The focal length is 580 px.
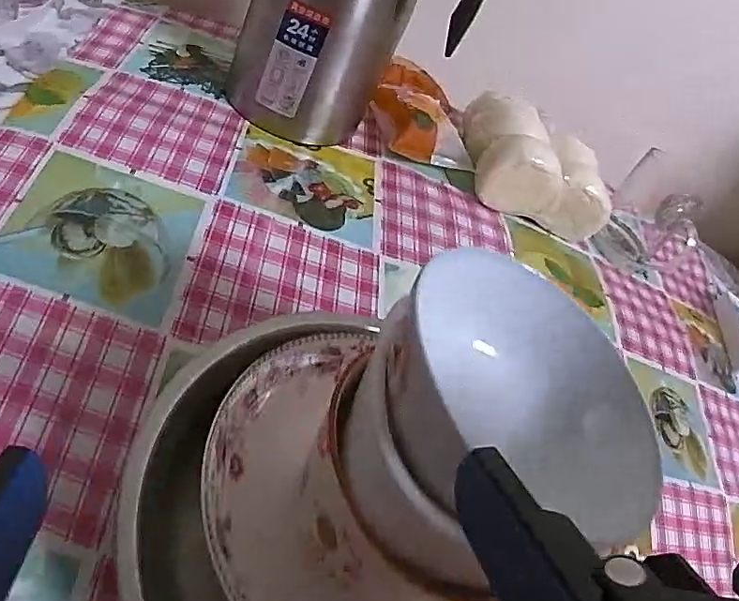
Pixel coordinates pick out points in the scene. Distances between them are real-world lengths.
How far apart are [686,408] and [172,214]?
483 millimetres

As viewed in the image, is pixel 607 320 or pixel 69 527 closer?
pixel 69 527

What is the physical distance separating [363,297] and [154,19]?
1.233 feet

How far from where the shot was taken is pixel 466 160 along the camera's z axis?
0.527m

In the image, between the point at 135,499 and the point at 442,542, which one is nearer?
the point at 442,542

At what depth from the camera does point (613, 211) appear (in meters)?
0.573

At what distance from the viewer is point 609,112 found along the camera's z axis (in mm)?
669

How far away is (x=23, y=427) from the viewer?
231mm

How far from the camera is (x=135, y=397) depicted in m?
0.269

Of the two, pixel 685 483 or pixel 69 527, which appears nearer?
pixel 69 527

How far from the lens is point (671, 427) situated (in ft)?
1.509

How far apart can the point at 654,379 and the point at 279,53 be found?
43.1cm

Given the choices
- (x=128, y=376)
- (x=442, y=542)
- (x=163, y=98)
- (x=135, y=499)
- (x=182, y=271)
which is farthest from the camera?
(x=163, y=98)

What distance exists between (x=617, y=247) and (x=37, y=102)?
0.569 meters

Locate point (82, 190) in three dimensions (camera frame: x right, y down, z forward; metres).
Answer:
(-0.183, -0.073, 0.335)

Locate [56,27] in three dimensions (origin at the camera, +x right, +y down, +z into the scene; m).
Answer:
(-0.285, -0.265, 0.445)

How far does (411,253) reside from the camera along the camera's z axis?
43.4cm

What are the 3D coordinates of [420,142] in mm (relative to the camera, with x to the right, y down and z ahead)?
(49, -139, 499)

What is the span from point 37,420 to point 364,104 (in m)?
0.368

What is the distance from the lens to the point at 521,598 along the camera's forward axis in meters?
0.087

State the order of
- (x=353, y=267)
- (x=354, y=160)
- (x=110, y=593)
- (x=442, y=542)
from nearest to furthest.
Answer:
1. (x=442, y=542)
2. (x=110, y=593)
3. (x=353, y=267)
4. (x=354, y=160)

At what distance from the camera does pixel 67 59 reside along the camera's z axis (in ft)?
1.372

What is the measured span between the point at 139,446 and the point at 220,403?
3.9 cm
